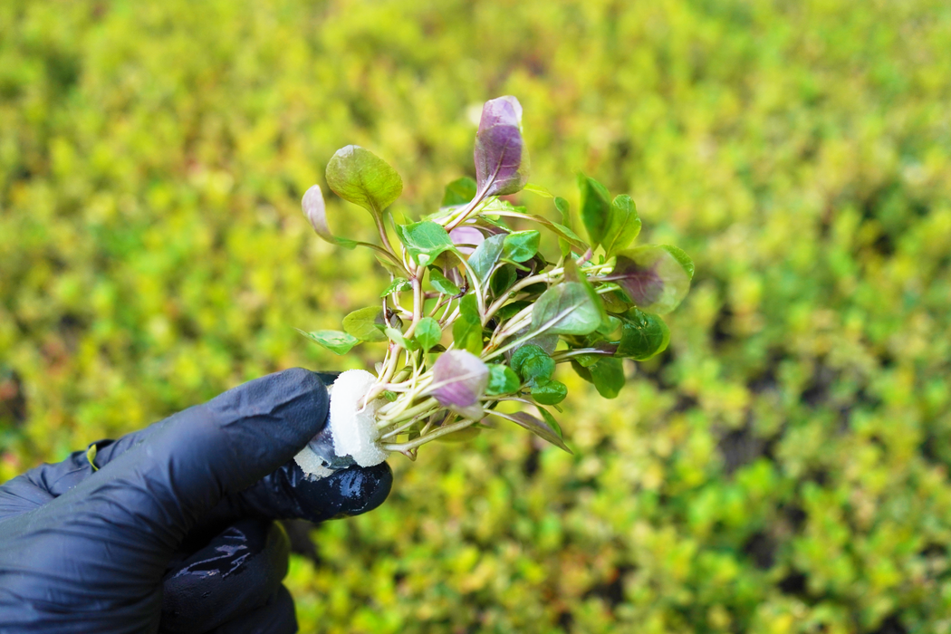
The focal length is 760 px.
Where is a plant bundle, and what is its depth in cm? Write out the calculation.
Location: (486, 302)
Edge pixels: (298, 458), (640, 225)
Size in pixels = √((640 − 298)² + (458 − 225)²) = 414 px
True size ≈ 10.5 cm
Distance from the camera = focal length × true size / size in pixels = 760 × 10.5 / 414 = 19.3 cm
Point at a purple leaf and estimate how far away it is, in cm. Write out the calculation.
Location: (500, 148)
Edge pixels: (499, 195), (501, 97)
Size in pixels = √((501 − 499)² + (195 − 97)²) = 98 px
True size ≈ 2.4 cm
Distance from the camera = focal length × true size / size in pixels = 760 × 2.4 / 98 = 18.6 cm
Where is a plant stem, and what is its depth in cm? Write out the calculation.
Location: (428, 437)
Edge pixels: (386, 449), (475, 421)
Size in pixels = √((475 − 386)² + (449 − 421)²) = 93 px
True size ≈ 2.4 cm
Distance from the camera = focal length × true size / size in pixels = 760 × 2.4 / 93 = 19.6 cm
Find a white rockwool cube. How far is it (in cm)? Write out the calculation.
Location: (349, 425)
Edge pixels: (329, 475), (367, 371)
Size in pixels = √((367 − 329)² + (475 − 371)²) = 111 px
True size ≈ 2.9 cm
Distance from the camera = focal length × true size / size in pixels = 760 × 2.9 / 111 = 19.9 cm
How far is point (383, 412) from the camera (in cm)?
20.2
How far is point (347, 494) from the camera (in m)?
0.208
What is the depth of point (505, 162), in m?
0.187
